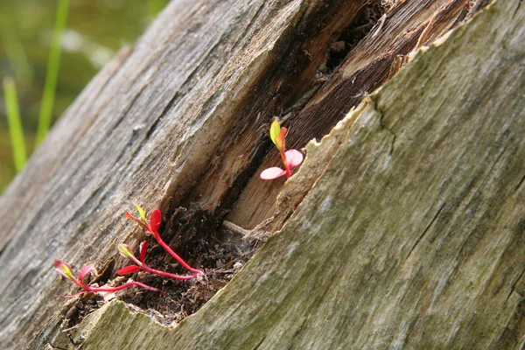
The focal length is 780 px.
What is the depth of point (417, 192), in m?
0.259
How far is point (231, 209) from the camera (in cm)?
30.5
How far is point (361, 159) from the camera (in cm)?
25.9
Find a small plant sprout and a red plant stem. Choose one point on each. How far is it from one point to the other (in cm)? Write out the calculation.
Small plant sprout: at (87, 287), depth ~ 29.4 cm
Red plant stem: at (121, 287), depth ~ 29.0 cm
Offset in the image plane ~ 1.3 cm
Depth offset = 29.4 - 29.0 = 0.4 cm
Total distance = sqrt(offset in the image plane**2 + depth offset**2) = sqrt(1.3**2 + 0.4**2) = 1.4 cm
